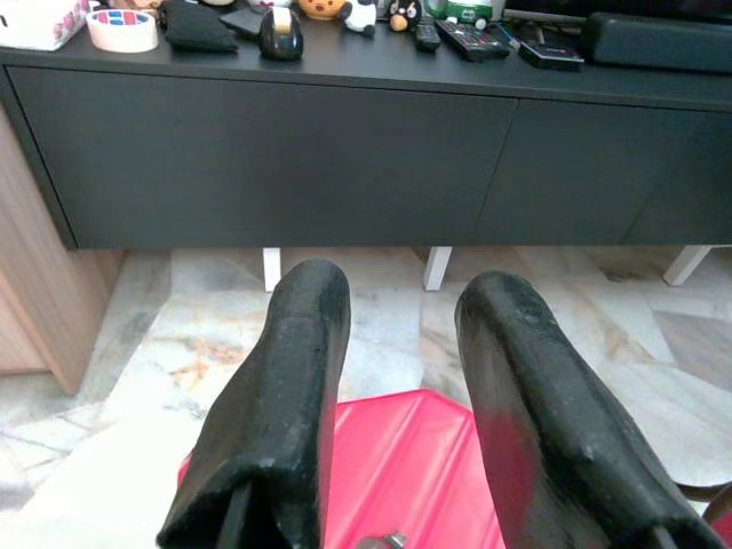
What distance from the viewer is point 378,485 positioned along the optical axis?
0.385 m

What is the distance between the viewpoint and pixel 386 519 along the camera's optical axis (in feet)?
1.196

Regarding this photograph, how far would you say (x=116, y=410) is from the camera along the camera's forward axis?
0.884m

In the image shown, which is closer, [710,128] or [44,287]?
[44,287]

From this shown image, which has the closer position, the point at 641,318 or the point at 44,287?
the point at 44,287

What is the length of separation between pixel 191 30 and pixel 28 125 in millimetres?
283

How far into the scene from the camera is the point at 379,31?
0.912 meters

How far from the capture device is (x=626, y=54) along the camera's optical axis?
942mm

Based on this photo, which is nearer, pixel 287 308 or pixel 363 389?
pixel 287 308

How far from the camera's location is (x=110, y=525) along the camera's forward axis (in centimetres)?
74.2

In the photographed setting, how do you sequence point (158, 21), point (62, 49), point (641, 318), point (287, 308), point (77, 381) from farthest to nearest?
1. point (641, 318)
2. point (77, 381)
3. point (158, 21)
4. point (62, 49)
5. point (287, 308)

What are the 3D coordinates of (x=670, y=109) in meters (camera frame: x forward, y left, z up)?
(0.865, -0.566, 0.309)

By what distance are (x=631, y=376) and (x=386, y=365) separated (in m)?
0.597

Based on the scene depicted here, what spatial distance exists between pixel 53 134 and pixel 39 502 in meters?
0.589

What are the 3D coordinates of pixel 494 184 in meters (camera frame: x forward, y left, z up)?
(0.919, -0.250, 0.177)

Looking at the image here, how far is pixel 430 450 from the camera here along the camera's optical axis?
0.416 meters

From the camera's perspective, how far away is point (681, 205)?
3.427 ft

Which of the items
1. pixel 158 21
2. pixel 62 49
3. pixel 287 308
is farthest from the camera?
pixel 158 21

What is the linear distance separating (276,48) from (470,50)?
1.174 feet

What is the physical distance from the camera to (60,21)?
0.665 metres

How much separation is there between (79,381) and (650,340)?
1335 mm

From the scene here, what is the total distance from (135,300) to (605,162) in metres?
1.071

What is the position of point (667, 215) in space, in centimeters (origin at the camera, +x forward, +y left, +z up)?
(106.1, -68.7, 13.4)
